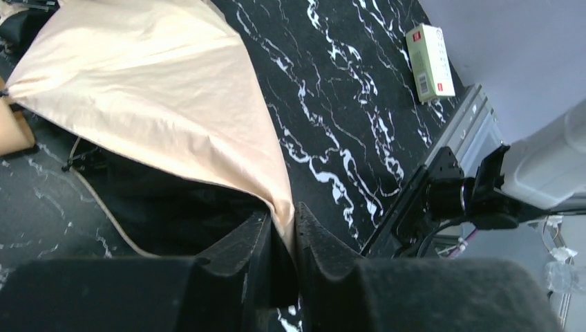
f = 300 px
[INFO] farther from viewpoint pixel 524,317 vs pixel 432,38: pixel 432,38
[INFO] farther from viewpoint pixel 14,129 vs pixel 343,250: pixel 14,129
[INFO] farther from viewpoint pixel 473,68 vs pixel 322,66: pixel 473,68
